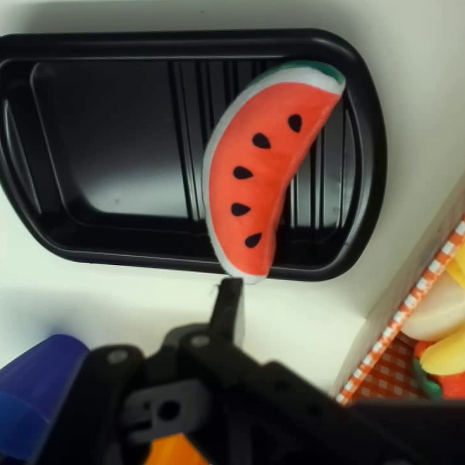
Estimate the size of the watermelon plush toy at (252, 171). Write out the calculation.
Actual span ≈ 12.0 cm
Opposite edges: (217, 257), (298, 61)
Span in the image = √((298 − 217)² + (257 − 61)²) = 212 px
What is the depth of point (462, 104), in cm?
26.6
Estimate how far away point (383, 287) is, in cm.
33.3
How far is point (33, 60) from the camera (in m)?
0.277
